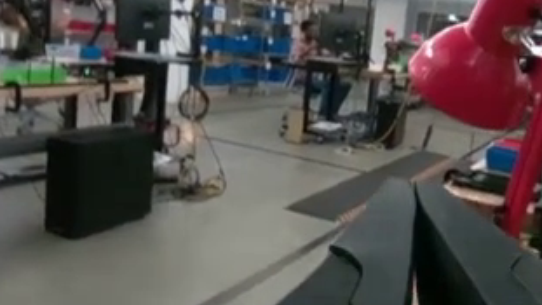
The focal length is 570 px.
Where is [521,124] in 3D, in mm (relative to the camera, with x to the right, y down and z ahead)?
(230, -25, 488)

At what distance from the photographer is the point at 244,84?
6449 millimetres

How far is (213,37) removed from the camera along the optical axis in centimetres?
612.0

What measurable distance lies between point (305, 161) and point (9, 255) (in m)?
2.95

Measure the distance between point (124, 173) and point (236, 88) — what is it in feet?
9.31

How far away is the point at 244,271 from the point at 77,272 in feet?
2.84

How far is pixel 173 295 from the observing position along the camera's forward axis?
3.02 m

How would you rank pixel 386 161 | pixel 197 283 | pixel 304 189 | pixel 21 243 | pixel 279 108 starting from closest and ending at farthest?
pixel 197 283
pixel 21 243
pixel 304 189
pixel 386 161
pixel 279 108

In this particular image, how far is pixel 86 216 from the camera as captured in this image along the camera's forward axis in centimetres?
368.9

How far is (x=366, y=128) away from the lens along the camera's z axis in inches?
251.01

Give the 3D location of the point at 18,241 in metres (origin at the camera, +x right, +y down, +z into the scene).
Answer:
(-1.436, 0.504, 3.610)

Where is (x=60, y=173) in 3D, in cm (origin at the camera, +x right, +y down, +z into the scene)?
(-124.3, 11.5, 368.0)

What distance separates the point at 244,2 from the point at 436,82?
19.122ft

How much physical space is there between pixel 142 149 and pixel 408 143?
11.332ft

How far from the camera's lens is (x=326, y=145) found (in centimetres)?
639.2

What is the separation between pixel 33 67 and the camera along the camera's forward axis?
11.948 feet

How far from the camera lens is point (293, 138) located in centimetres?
649.0

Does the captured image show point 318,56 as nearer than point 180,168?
No

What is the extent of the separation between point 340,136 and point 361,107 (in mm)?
445

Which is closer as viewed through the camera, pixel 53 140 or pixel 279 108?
pixel 53 140

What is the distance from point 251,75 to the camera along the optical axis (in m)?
6.36

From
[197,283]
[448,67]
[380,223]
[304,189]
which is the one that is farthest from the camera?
[304,189]

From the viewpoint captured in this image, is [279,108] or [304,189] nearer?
[304,189]
